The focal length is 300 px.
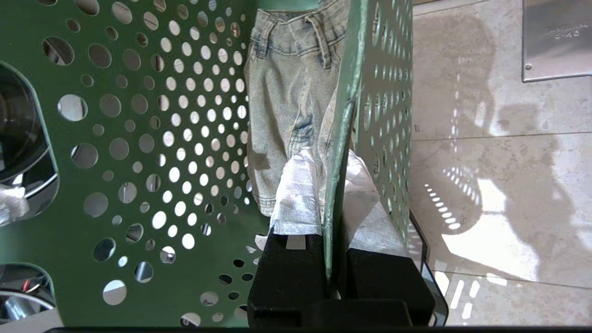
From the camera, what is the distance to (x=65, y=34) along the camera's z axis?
16.4cm

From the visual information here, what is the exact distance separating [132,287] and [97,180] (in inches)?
2.79

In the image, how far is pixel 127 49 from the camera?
0.629ft

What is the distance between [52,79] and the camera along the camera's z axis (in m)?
0.158

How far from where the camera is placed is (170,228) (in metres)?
0.223

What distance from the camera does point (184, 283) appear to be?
0.225 m

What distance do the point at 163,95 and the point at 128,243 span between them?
109mm

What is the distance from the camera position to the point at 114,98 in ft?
0.601

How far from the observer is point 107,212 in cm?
17.8

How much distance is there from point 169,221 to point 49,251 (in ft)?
0.251

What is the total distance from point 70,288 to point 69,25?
0.483 ft

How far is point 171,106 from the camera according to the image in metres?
0.230

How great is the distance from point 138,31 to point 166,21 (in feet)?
0.097

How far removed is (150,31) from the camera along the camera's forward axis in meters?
0.208

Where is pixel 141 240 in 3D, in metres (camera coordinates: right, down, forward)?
(-0.103, 0.049, 0.197)

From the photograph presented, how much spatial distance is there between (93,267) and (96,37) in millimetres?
135

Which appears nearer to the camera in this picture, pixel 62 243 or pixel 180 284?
pixel 62 243

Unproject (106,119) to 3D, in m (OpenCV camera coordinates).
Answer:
(-0.115, -0.029, 0.178)

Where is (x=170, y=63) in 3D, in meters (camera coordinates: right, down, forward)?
(-0.097, -0.079, 0.228)
